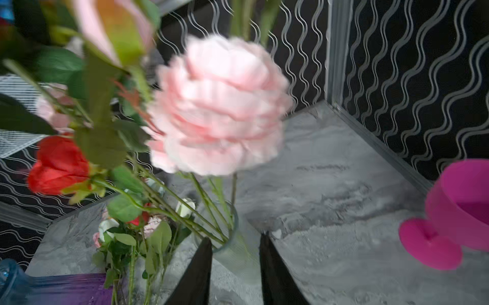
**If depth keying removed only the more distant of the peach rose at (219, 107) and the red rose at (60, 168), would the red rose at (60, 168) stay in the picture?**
no

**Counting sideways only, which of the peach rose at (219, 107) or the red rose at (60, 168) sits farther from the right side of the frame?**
the red rose

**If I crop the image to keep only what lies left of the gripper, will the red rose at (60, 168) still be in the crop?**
yes

